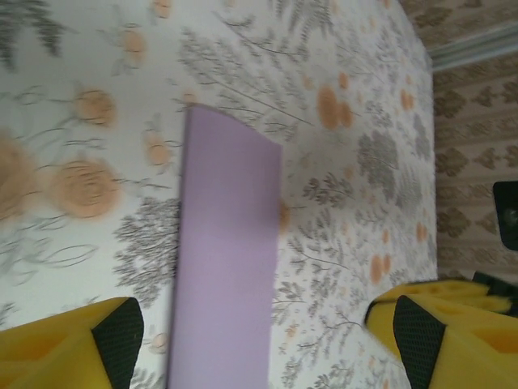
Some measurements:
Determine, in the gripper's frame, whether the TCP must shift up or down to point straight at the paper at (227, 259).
down
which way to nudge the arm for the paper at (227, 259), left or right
left
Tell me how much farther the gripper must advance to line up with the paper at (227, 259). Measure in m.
0.104
